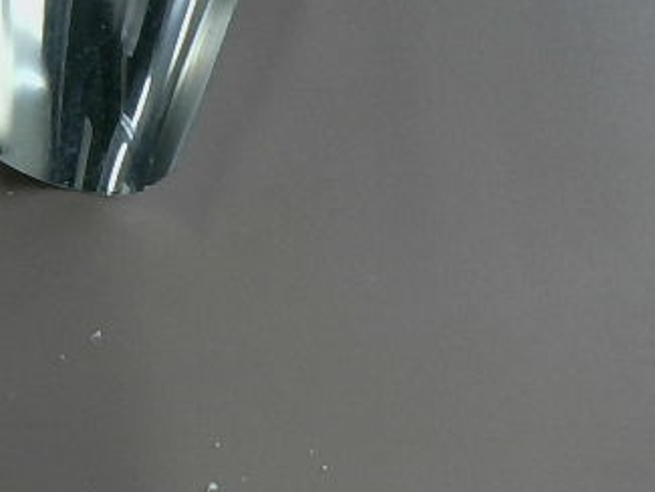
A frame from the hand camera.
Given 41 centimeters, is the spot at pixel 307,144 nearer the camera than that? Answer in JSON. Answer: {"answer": true}
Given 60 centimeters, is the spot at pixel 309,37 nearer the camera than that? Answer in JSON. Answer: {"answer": true}
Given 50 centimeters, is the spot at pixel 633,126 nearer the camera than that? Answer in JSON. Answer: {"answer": true}
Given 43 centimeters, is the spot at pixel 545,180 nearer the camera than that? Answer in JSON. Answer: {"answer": true}
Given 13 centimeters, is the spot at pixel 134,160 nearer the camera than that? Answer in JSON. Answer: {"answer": false}
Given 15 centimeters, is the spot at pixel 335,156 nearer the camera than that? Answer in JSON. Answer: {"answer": false}
